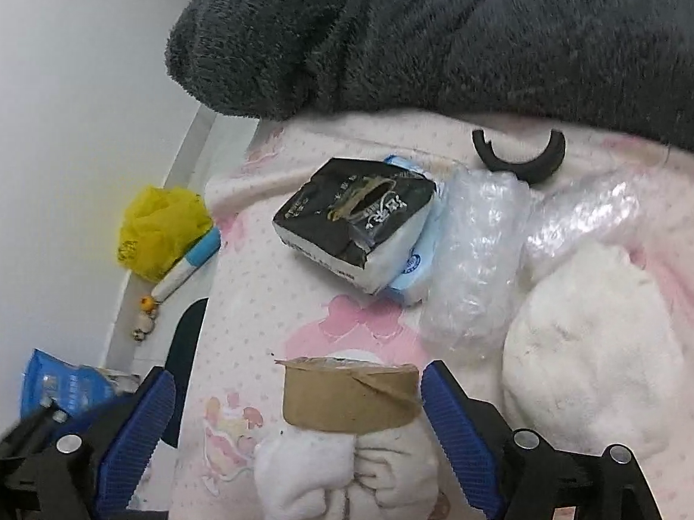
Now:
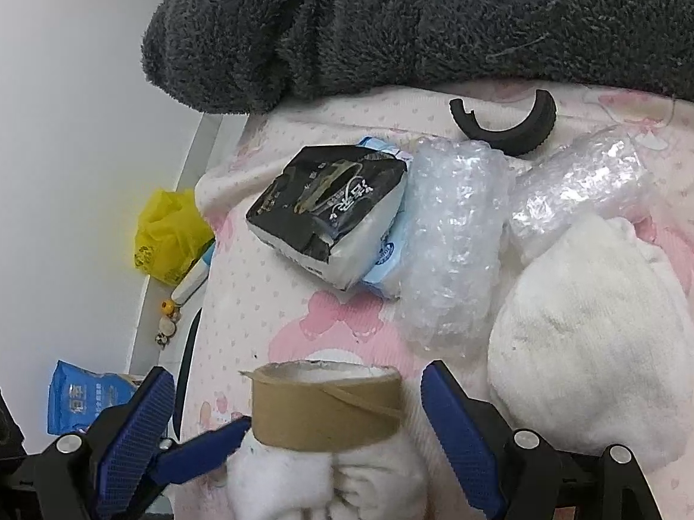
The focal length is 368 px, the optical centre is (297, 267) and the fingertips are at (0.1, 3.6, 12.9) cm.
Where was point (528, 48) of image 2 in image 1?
[546, 90]
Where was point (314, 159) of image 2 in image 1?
[344, 170]
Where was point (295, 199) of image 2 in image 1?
[327, 207]
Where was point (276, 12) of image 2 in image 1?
[311, 25]
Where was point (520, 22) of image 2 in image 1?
[543, 66]
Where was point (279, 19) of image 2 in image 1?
[313, 32]
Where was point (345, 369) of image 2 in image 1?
[369, 364]
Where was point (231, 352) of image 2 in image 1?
[244, 350]
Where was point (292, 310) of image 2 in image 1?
[311, 312]
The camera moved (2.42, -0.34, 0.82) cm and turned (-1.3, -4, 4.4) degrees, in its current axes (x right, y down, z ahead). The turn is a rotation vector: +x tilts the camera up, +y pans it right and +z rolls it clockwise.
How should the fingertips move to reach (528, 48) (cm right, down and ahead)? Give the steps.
Match in image 1: (546, 90)
Lens distortion: too large to triangulate
Estimated depth ≈ 12.0 cm
Right of the camera ≈ 10.6 cm
Down from the camera ≈ -10.0 cm
Offset = (right, down, depth) − fingertips = (10.6, -10.0, 12.0) − (0.1, 3.6, 12.9) = (10.5, -13.6, -0.9) cm
Between the fingers? no
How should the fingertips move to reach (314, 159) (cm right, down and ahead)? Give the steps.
Match in image 1: (344, 170)
Lens distortion: small
With the camera's turn undone = (344, 170) rotated by (1.3, 4, -4.4) degrees = (363, 156)
Shift in x = 363 − 314 = 49 px
Pixels from centre = 363 − 297 = 66 px
Depth = (focal length × move right − pixels from centre × move ahead) ÷ shift = (368 × 2.42 − 66 × 0.82) ÷ 49 = (890.56 − 54.12) ÷ 49 = 836.44 ÷ 49 = 17.1 cm
Right of the camera ≈ 0.9 cm
Down from the camera ≈ -5.2 cm
Offset = (right, down, depth) − fingertips = (0.9, -5.2, 17.1) − (0.1, 3.6, 12.9) = (0.8, -8.8, 4.2) cm
Between the fingers? no
